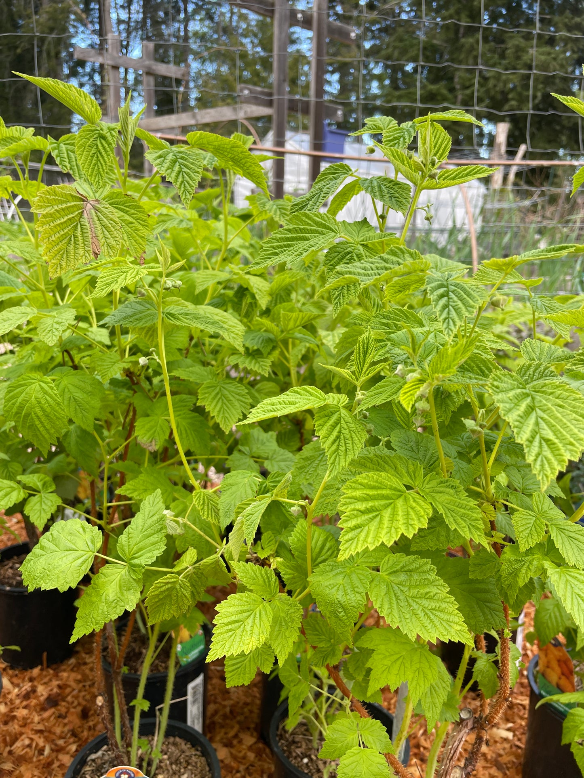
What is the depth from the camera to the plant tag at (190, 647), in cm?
147.1
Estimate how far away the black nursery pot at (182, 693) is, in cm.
145.1
